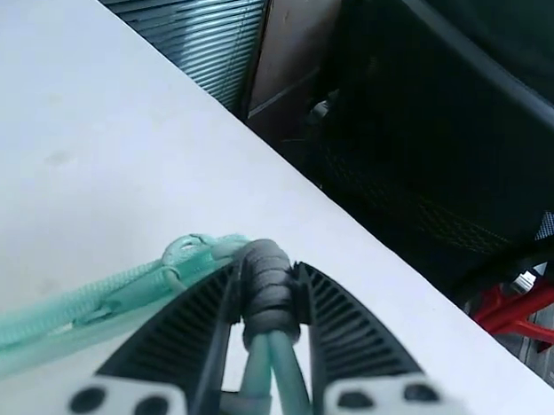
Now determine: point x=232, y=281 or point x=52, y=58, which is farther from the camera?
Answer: point x=52, y=58
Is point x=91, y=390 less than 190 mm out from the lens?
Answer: yep
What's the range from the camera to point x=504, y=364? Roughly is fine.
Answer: 444 mm
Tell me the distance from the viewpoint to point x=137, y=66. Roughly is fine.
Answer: 508 mm
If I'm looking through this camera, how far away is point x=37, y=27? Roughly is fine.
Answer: 481 mm
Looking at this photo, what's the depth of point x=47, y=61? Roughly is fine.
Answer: 458 mm
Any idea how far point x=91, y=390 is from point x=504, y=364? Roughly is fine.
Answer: 482 mm
